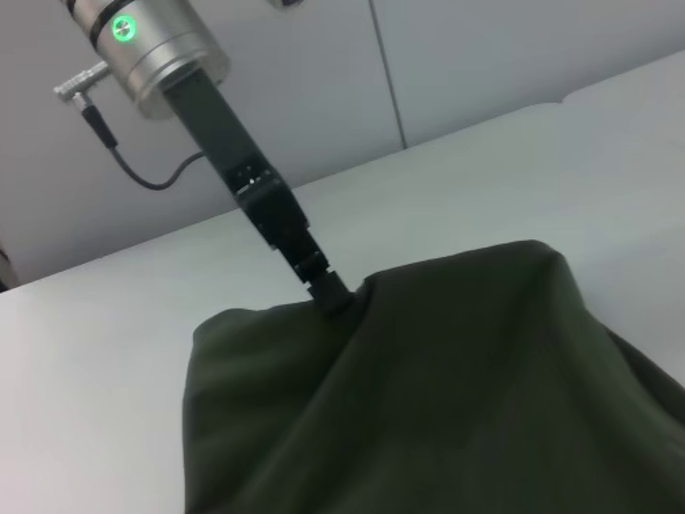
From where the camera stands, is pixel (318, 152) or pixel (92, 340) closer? pixel (92, 340)
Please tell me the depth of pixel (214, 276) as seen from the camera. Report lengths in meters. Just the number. 0.683
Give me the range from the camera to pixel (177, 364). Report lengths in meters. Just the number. 0.571
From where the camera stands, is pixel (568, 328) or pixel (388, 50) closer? pixel (568, 328)
